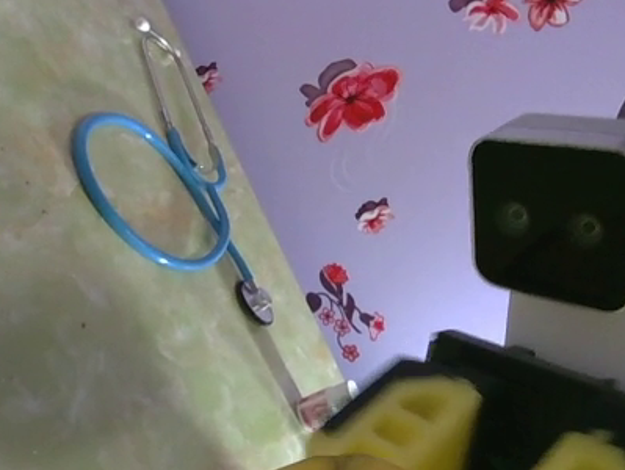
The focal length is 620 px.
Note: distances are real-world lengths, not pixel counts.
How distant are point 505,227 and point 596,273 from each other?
0.081ft

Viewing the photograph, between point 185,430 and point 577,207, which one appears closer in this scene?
point 577,207

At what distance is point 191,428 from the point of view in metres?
0.383

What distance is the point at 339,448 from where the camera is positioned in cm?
13.2

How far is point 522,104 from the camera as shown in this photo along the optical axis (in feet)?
2.202

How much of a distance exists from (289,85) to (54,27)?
0.321 metres

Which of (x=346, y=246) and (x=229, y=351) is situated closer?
(x=229, y=351)

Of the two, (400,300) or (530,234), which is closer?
(530,234)

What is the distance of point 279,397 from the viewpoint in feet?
1.657

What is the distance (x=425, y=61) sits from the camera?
0.701 m

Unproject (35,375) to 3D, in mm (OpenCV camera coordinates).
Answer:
(-133, 68, 296)

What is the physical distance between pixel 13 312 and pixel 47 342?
0.023 m

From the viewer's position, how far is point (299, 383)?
1.822 ft

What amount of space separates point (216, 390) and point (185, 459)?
0.233 ft

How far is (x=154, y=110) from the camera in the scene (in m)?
0.563

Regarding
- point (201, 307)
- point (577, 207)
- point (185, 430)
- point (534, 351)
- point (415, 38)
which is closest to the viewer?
point (577, 207)

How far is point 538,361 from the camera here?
0.162 m

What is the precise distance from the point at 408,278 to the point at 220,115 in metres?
0.307

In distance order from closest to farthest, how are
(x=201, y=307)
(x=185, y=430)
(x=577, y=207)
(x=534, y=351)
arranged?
(x=577, y=207) < (x=534, y=351) < (x=185, y=430) < (x=201, y=307)

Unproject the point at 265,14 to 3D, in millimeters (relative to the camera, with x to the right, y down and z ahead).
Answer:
(-56, -266, 756)

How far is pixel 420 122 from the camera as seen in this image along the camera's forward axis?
0.704m

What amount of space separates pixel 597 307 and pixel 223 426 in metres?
0.315

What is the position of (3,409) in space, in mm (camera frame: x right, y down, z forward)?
(-136, 77, 272)
